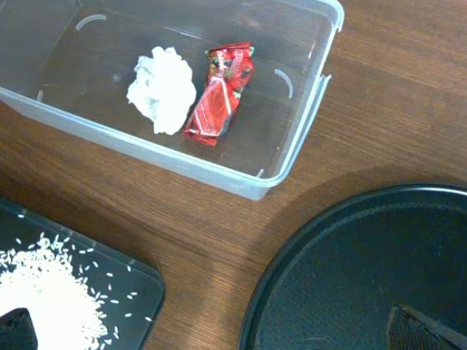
Q: Looking at the picture, what's the actual width of the tissue near (x=162, y=89)?
A: 6.9 cm.
Q: please estimate depth for the red wrapper near (x=231, y=68)
A: 38.1 cm.
Q: How far off is the tissue near (x=162, y=89) from whoever took this picture?
A: 36.8 cm.
